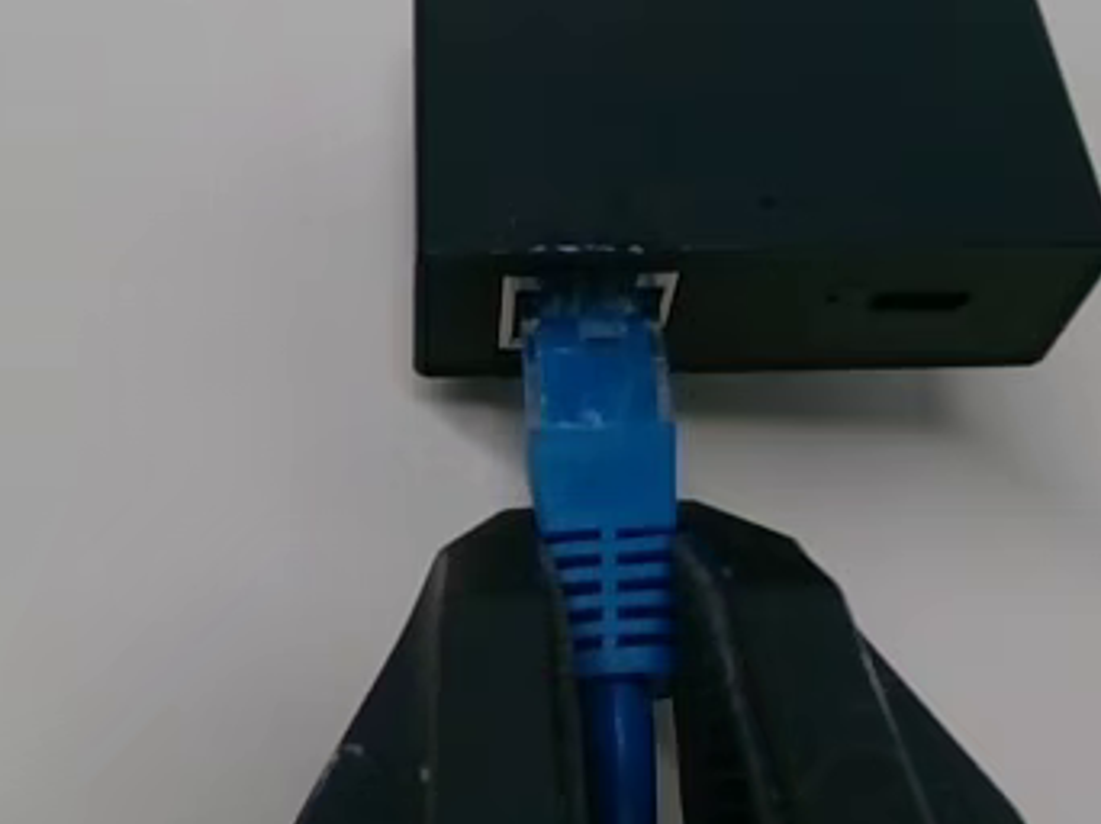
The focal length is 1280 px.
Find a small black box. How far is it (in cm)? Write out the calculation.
Pixel: (771, 94)
Endpoints: (416, 125), (1073, 116)
Size in the image = √((1073 − 416)² + (125 − 116)²) = 657 px
Actual size ≈ 5.3 cm
Depth = focal length × actual size ÷ size in the image = 1280 × 5.3 ÷ 657 = 10.3 cm
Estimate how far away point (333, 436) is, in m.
0.119
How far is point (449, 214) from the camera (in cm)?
9.6
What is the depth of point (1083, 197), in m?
0.097
